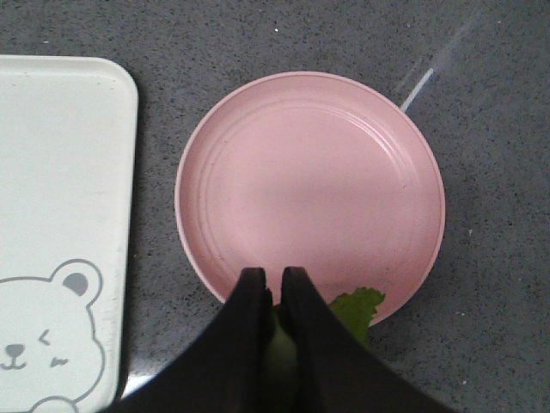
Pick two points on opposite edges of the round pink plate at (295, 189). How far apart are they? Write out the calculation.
True span ~ 19.9 cm
Endpoints: (178, 173), (443, 210)
Apparent span = sqrt((443 - 178)**2 + (210 - 173)**2) = 268 px
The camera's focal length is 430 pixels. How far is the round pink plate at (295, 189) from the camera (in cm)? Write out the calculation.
Depth = focal length * true span / apparent span = 430 * 19.9 / 268 = 31.9 cm
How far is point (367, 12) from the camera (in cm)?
39.8
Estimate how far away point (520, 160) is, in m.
0.38
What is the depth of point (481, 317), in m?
0.33
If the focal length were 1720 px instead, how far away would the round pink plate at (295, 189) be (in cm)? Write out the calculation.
Depth = focal length * true span / apparent span = 1720 * 19.9 / 268 = 127.7 cm
